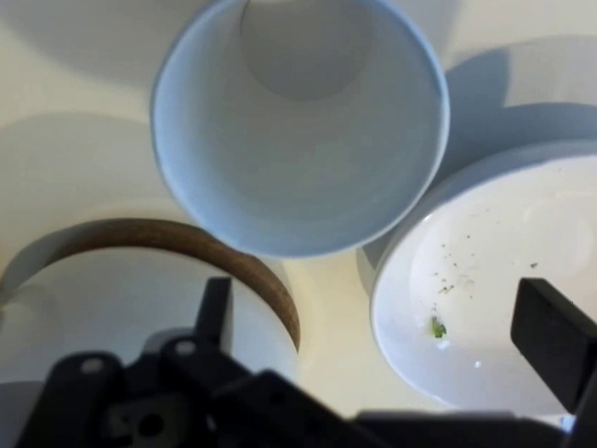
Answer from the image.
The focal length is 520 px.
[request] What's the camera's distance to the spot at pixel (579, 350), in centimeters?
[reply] 12.9
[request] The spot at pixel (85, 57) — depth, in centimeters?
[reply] 26.0
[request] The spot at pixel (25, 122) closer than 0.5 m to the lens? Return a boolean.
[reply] true
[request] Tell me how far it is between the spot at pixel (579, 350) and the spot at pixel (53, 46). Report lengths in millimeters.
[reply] 259
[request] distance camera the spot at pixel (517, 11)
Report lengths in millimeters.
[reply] 243
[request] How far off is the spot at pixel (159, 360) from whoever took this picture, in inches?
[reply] 4.3
